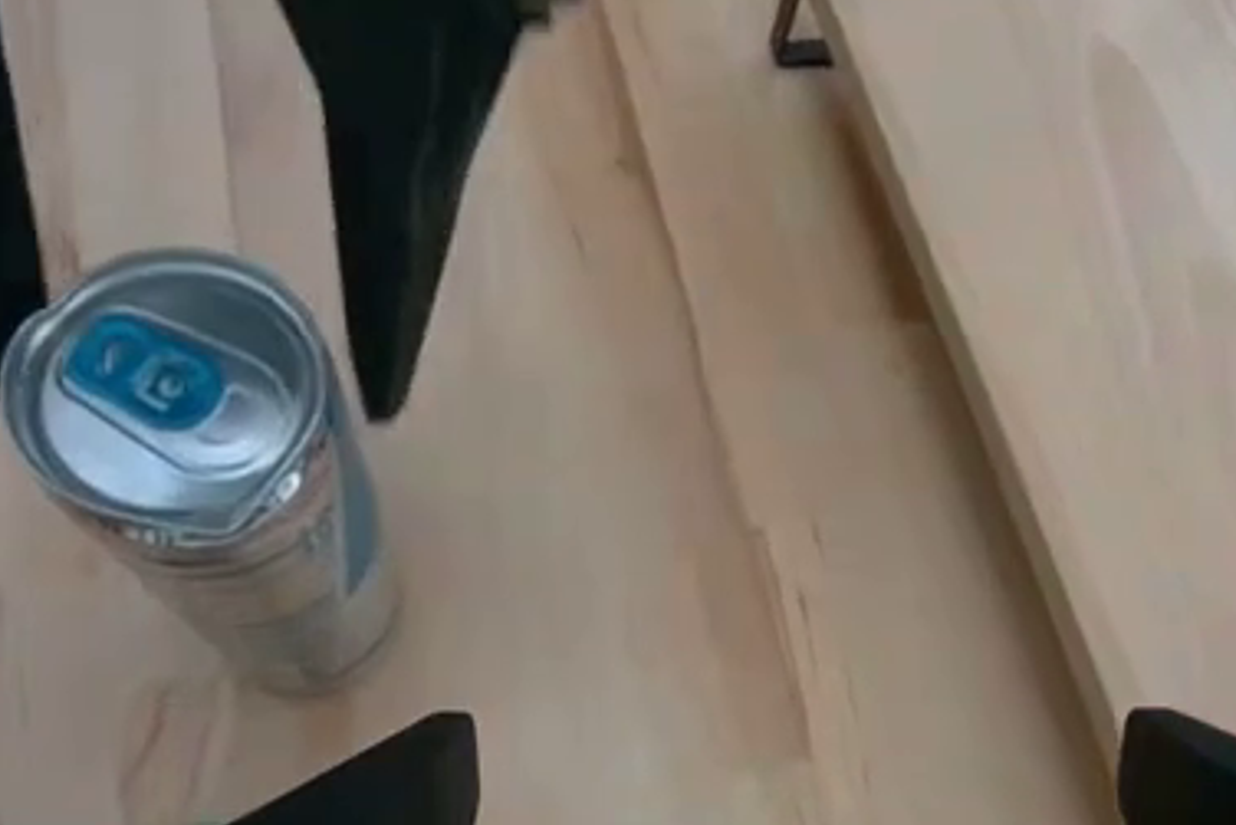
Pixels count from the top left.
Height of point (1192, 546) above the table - 4.4 cm
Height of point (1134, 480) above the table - 4.4 cm
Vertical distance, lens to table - 30.2 cm
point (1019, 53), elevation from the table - 4.5 cm
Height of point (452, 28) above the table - 18.2 cm
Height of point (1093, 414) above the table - 4.4 cm
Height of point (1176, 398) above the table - 4.4 cm
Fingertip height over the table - 19.6 cm
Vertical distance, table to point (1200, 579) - 4.4 cm
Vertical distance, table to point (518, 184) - 0.0 cm
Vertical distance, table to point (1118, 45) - 4.5 cm
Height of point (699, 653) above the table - 0.0 cm
